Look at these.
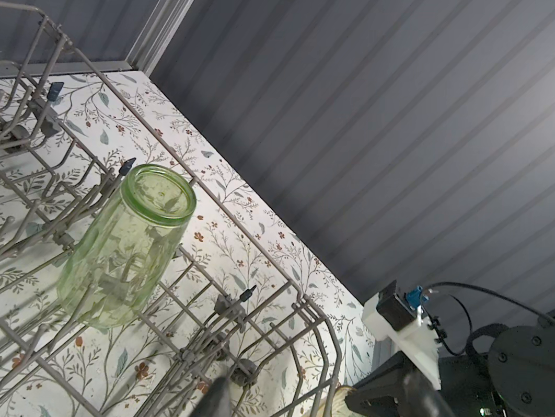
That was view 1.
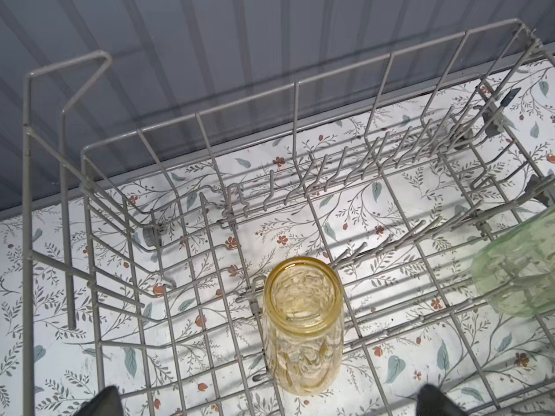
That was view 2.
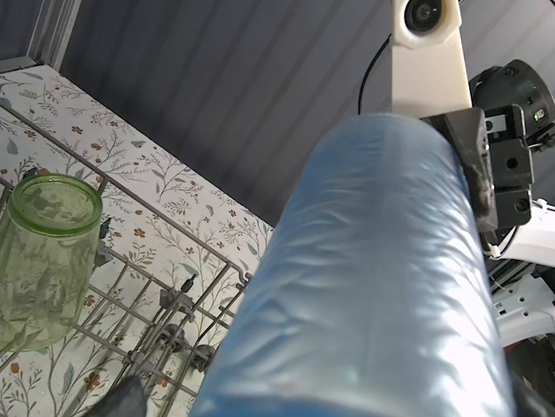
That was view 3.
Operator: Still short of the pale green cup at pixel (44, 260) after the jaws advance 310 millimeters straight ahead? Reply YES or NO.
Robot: NO
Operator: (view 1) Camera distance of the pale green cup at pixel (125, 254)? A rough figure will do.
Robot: 289 millimeters
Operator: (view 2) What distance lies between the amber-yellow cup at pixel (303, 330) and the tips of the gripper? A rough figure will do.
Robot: 117 millimeters
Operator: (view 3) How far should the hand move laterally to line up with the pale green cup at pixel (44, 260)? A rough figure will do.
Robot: 208 millimeters left
